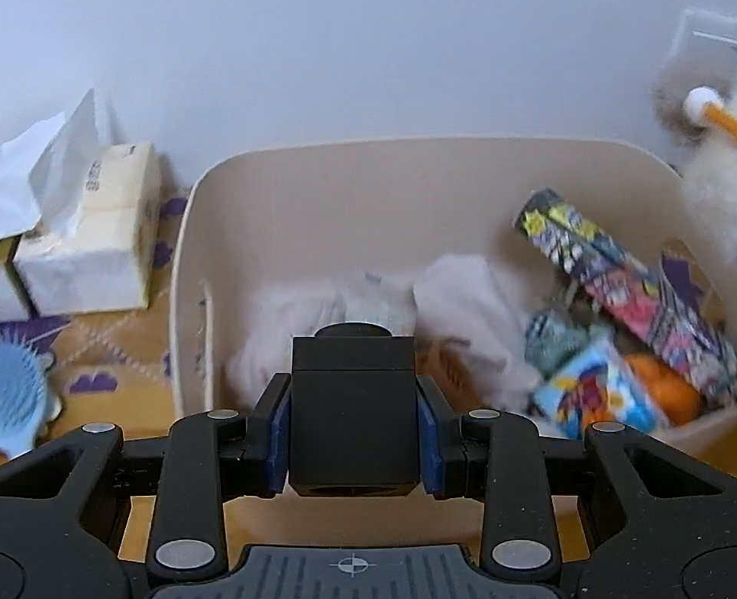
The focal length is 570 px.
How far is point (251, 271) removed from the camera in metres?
0.348

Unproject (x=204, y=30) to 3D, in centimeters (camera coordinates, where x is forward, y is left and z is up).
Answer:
(34.7, 11.3, 18.3)

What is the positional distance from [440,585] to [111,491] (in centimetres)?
5.5

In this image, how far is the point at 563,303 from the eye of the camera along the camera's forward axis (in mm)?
321

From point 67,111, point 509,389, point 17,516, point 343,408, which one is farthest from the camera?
point 67,111

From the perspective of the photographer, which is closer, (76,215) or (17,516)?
(17,516)

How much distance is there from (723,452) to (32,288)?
0.482 m

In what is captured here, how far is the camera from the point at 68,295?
0.348m

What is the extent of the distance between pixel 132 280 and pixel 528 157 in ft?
0.872

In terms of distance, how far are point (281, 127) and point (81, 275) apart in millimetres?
188

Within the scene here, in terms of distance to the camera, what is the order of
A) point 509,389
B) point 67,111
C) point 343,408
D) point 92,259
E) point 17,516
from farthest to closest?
point 67,111 → point 92,259 → point 509,389 → point 343,408 → point 17,516

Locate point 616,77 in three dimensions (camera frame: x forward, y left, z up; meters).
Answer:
(0.432, -0.217, 0.187)

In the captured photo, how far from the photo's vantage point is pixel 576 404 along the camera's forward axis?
269 millimetres

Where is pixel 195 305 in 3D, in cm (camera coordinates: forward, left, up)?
(26.6, 8.3, -0.4)

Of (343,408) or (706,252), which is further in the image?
(706,252)

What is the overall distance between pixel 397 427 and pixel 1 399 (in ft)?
0.923

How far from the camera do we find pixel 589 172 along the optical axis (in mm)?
351

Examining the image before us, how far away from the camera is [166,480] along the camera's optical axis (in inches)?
3.09

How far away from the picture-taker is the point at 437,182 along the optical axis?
0.340 meters

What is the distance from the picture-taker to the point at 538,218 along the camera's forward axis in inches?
11.49

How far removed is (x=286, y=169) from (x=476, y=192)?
119 millimetres

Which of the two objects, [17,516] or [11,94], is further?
[11,94]

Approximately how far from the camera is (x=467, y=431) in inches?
4.21
